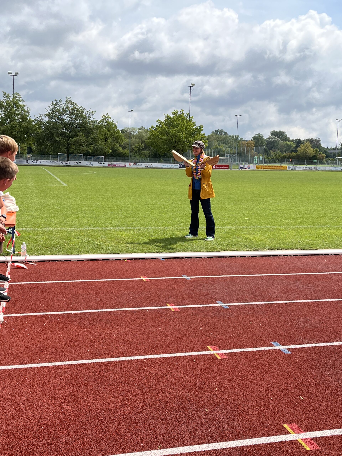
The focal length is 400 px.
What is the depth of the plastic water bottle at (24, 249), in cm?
740.6
